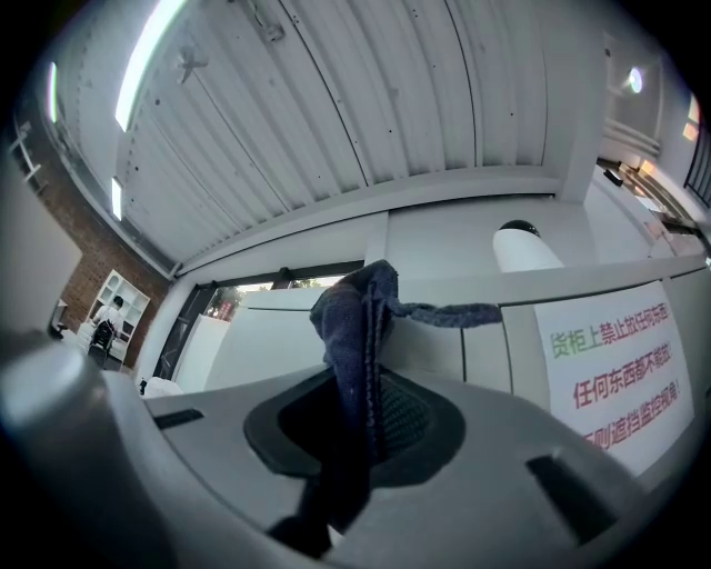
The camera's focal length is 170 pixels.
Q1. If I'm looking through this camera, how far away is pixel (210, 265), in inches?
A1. 77.2

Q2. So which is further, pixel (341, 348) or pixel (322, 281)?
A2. pixel (322, 281)

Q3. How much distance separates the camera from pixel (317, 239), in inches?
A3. 48.0

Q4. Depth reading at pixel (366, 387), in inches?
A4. 3.3

